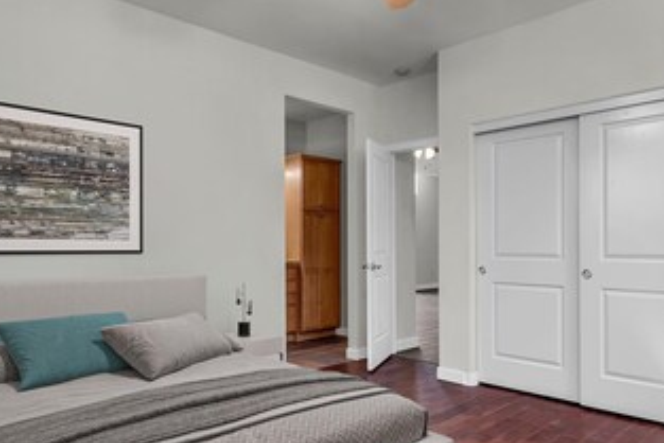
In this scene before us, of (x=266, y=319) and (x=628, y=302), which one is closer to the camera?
(x=628, y=302)

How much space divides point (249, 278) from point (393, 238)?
174 centimetres

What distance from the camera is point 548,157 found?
3.92m

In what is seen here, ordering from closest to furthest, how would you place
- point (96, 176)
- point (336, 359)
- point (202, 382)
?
point (202, 382), point (96, 176), point (336, 359)

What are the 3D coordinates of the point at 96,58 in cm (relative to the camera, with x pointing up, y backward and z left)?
(107, -335, 156)

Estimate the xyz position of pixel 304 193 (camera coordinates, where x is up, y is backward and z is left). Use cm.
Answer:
(30, -579, 33)

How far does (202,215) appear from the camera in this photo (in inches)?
154

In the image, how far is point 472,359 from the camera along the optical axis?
4215 mm

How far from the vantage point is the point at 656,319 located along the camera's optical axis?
11.1 ft

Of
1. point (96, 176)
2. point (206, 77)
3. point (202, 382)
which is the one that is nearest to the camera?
point (202, 382)

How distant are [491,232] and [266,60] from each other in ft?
7.71

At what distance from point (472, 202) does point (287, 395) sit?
8.91ft

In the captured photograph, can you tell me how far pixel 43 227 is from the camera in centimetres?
304

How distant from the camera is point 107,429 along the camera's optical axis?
5.33 ft

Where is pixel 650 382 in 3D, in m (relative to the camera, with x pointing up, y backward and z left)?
(-1.05, -3.39, -2.03)

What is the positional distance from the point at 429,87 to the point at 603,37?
176cm

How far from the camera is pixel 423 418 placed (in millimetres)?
2104

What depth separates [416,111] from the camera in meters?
5.21

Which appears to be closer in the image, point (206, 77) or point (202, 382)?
point (202, 382)

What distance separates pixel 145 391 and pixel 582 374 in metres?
3.00

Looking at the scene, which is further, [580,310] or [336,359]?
[336,359]

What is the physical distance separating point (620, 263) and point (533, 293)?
0.65 metres

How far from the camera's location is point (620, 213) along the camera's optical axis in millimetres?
3561
